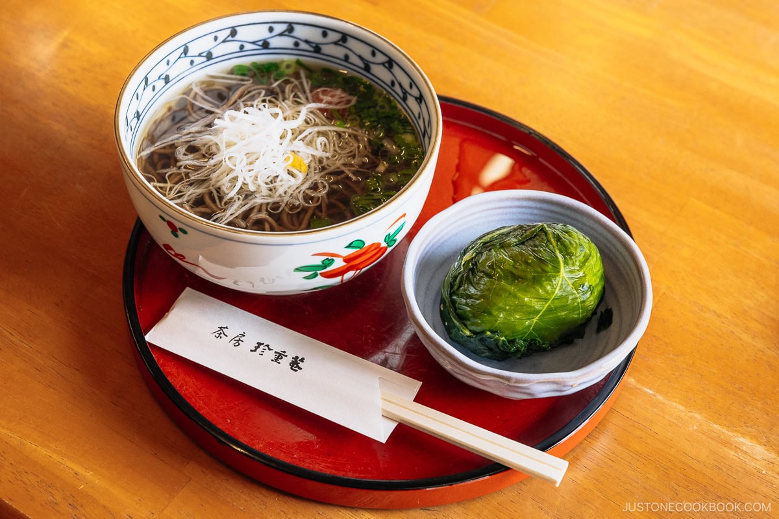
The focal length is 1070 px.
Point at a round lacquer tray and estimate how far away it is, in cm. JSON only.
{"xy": [377, 339], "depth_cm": 53.2}
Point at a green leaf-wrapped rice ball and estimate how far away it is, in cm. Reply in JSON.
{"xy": [522, 290], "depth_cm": 49.6}
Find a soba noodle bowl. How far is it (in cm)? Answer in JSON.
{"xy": [281, 148], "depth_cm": 55.0}
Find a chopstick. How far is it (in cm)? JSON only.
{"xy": [474, 439], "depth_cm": 48.0}
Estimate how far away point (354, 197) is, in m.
0.548
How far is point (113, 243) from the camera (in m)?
0.576
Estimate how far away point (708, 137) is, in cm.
66.6
